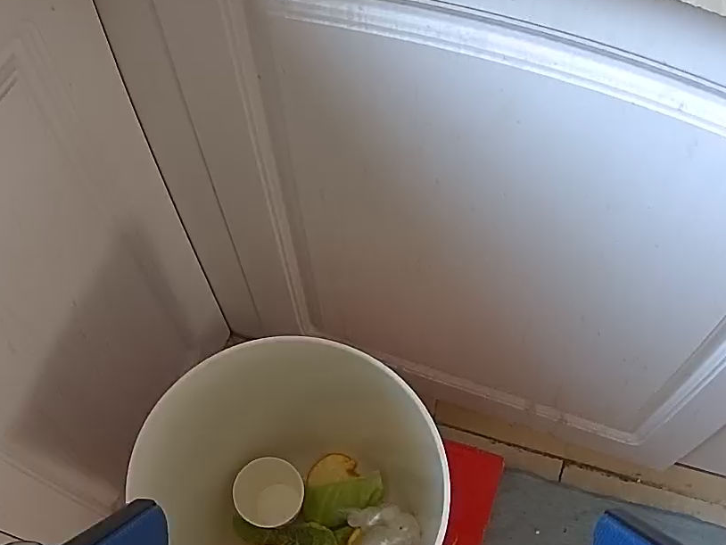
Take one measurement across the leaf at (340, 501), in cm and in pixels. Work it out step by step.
Actual span ≈ 8.8 cm
Opposite edges: (302, 509), (383, 493)
Span in the image = √((383 − 302)² + (509 − 493)²) = 83 px
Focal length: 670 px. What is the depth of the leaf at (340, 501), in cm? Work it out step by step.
Depth = focal length × actual span / span in the image = 670 × 8.8 / 83 = 71.0 cm
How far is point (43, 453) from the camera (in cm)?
56.7
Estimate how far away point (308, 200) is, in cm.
58.9
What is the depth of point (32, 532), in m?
0.575
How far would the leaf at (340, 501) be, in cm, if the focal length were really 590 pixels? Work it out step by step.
Depth = focal length × actual span / span in the image = 590 × 8.8 / 83 = 62.6 cm
